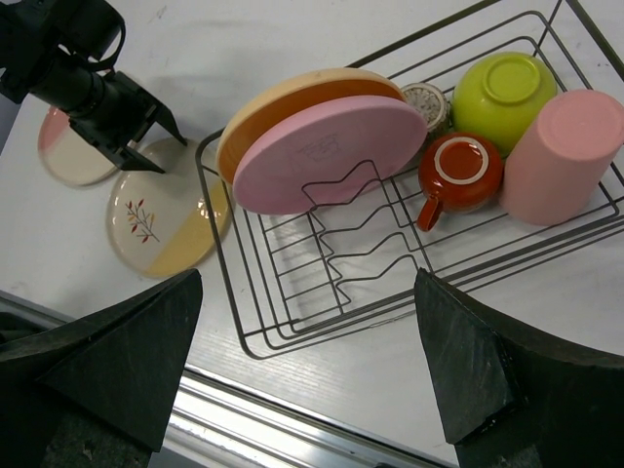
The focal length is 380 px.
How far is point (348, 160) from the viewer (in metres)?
0.387

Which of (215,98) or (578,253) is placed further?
(215,98)

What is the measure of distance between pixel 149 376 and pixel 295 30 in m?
0.574

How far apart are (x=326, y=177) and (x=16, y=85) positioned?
31.1 centimetres

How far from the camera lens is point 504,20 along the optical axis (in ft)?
1.572

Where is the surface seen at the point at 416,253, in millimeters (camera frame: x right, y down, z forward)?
(112, 24, 439)

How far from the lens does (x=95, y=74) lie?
43.2 cm

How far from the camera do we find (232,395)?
0.470 metres

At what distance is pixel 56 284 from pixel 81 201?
0.444 feet

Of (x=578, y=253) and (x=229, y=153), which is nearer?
(x=229, y=153)

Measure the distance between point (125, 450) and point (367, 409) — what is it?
37.5 centimetres

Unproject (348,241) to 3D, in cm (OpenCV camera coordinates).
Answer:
(3.5, 1.1, 46.7)

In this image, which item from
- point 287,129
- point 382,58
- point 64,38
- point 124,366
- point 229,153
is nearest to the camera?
point 124,366

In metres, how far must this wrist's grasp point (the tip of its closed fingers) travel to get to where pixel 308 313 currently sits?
0.324

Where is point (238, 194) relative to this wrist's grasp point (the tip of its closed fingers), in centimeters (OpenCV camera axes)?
(-7.2, -5.4, 21.5)

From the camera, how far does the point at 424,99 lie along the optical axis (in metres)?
0.417

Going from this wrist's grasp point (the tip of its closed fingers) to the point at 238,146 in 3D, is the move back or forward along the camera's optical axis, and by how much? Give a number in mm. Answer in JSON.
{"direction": "forward", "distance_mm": 187}

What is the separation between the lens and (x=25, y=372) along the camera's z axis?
0.202 feet

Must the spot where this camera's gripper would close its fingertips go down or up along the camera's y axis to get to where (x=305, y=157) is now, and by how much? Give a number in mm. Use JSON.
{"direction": "up", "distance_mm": 87}

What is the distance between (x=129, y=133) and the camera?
1.564 feet

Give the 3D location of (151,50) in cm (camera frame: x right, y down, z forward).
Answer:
(-28.6, -31.0, 64.5)

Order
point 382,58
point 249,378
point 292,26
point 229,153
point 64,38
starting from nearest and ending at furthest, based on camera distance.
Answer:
point 229,153, point 64,38, point 249,378, point 382,58, point 292,26

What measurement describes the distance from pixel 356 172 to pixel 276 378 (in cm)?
26.3

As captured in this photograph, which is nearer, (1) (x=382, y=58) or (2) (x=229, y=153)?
(2) (x=229, y=153)

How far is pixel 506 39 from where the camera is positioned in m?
0.473

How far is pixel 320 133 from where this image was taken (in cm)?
31.4

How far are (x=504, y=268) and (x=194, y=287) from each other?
14.45 inches
